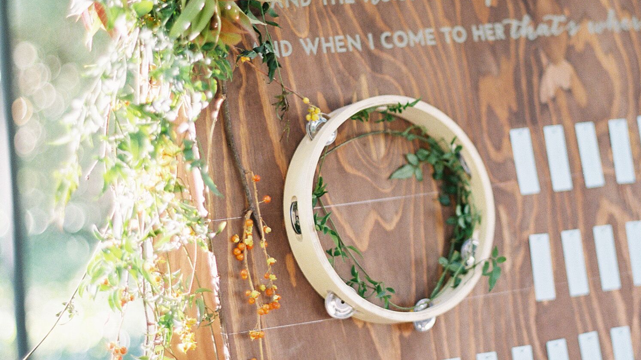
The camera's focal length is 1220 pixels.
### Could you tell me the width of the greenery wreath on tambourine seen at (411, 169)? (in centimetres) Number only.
16

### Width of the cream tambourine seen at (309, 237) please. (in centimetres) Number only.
22

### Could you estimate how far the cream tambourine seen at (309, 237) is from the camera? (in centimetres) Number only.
117

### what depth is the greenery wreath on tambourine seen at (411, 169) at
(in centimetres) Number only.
127

